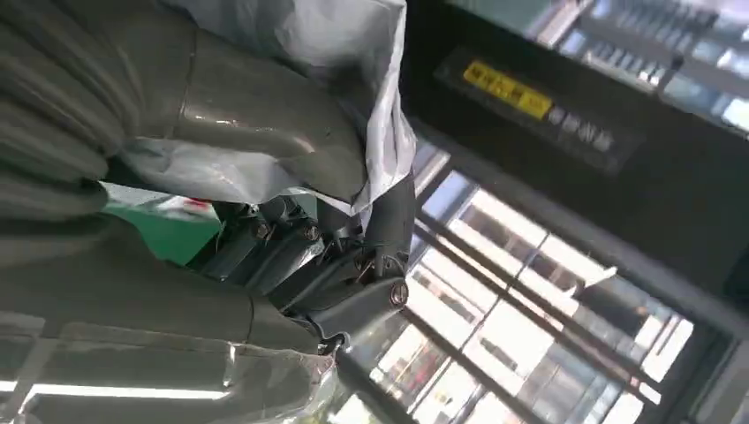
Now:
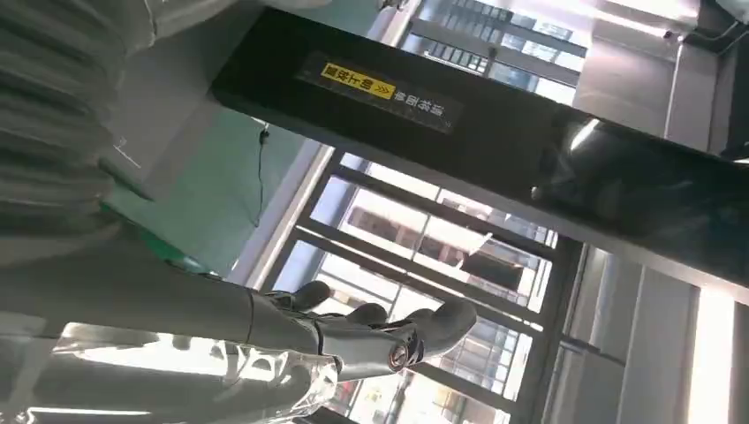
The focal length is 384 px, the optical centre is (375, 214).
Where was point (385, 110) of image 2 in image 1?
[532, 130]
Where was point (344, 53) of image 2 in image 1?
[497, 53]
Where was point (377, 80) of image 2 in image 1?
[530, 91]
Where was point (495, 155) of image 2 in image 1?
[673, 215]
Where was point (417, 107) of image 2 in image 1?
[576, 133]
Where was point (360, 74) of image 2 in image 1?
[511, 81]
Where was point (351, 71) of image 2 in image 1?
[501, 76]
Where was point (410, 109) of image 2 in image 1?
[566, 135]
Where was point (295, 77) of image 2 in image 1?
[433, 74]
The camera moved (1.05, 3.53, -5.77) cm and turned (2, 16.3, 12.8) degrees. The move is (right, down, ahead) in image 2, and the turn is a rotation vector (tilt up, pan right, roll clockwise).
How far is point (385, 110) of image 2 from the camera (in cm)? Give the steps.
Match in image 1: (532, 130)
Lens distortion: small
Corrected for the turn = (532, 130) rotated by (-2, -16.3, -12.8) degrees = (396, 130)
Shift in y = 130 - 110 = 20 px
Pixels from centre = 130 - 214 = -84 px
Depth = (focal length * move down - pixels from centre * move ahead) / shift = (384 * 3.53 - (-84) * (-5.77)) / 20 = (1355.52 - 484.68) / 20 = 870.84 / 20 = 43.5 cm
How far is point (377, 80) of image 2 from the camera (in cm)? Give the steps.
Match in image 1: (530, 91)
Lens distortion: small
Corrected for the turn = (530, 91) rotated by (-2, -16.3, -12.8) degrees = (386, 95)
Shift in y = 95 - 80 = 15 px
Pixels from centre = 95 - 214 = -119 px
Depth = (focal length * move down - pixels from centre * move ahead) / shift = (384 * 3.53 - (-119) * (-5.77)) / 15 = (1355.52 - 686.63) / 15 = 668.89 / 15 = 44.6 cm
